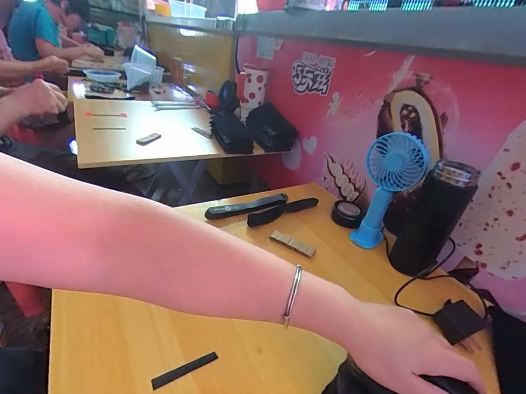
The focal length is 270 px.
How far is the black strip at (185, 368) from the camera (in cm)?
30.1
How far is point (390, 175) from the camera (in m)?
0.487
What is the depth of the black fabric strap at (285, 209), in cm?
59.7
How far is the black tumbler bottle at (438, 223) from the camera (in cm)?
47.7
